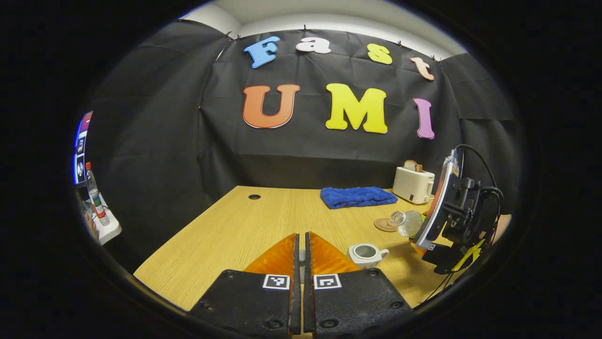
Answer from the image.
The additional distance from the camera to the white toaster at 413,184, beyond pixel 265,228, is 15 cm.
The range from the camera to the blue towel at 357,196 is 57 cm.
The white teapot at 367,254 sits 22 cm from the camera.
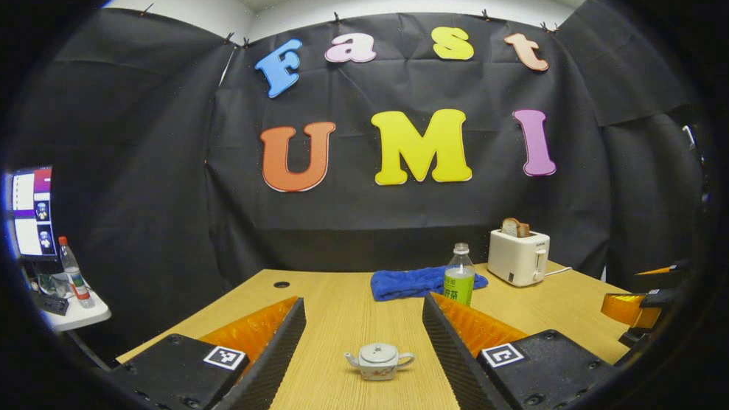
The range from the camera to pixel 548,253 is 69 cm.
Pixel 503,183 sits 73 cm from the camera.
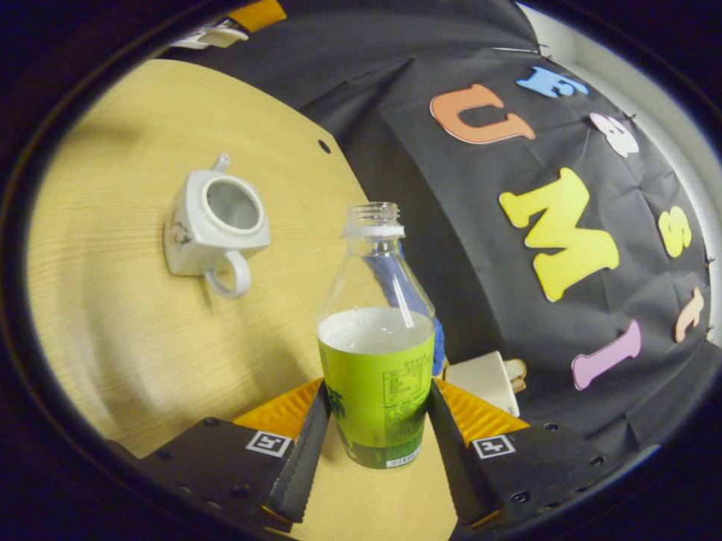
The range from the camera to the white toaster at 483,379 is 42 cm.
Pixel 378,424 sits 10 cm from the camera.
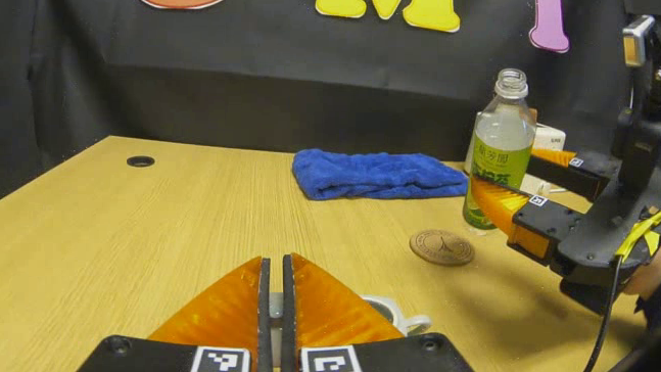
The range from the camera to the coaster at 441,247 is 40 cm.
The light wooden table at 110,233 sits 32 cm from the camera.
